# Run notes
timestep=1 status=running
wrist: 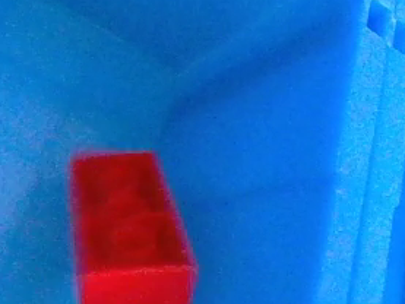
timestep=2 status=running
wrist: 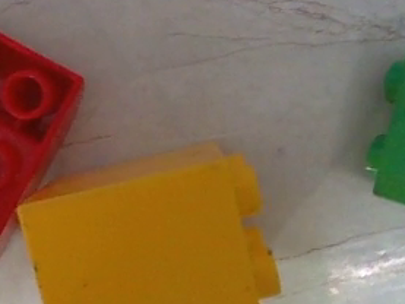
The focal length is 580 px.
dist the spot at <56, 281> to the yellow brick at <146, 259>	17 mm.
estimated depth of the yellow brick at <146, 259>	102 mm.
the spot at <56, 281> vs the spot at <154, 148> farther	The spot at <154, 148>.
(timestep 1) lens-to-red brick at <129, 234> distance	162 mm.
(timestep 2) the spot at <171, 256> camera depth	102 mm.
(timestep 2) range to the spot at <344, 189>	134 mm.
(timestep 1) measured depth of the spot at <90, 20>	237 mm.
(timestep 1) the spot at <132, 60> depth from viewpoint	248 mm.
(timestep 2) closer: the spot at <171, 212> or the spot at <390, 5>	The spot at <171, 212>.
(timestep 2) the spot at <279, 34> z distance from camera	129 mm.
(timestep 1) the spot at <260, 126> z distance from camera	185 mm.
